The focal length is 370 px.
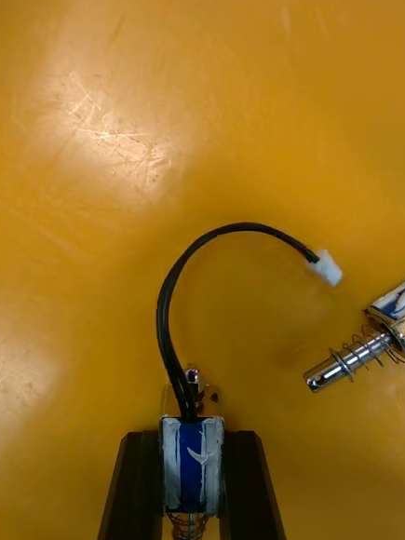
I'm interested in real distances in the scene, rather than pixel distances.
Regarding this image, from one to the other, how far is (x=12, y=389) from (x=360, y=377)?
9.4 centimetres

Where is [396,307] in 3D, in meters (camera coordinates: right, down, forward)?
(0.046, 0.009, 0.088)

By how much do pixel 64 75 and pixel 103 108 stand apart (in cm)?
1.2

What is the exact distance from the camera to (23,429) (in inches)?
3.91

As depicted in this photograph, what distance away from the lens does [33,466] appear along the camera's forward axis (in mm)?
101

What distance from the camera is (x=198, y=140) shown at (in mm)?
88

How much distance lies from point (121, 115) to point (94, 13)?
0.93 inches

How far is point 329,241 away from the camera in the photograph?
9.3 cm

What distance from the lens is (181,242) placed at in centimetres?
9.2

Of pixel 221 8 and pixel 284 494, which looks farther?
pixel 284 494

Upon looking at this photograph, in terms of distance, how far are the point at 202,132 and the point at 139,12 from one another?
3.1 centimetres

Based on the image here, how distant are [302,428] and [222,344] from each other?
33 millimetres

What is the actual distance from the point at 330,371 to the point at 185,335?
37 mm

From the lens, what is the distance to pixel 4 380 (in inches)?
3.80

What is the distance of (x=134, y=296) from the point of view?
9.4cm

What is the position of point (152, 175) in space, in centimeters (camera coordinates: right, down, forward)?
(-1.2, -2.3, 8.9)

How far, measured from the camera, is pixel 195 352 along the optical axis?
9.7 centimetres

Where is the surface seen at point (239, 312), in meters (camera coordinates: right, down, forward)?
(0.010, 0.011, 0.095)

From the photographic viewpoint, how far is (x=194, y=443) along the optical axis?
8.7 centimetres
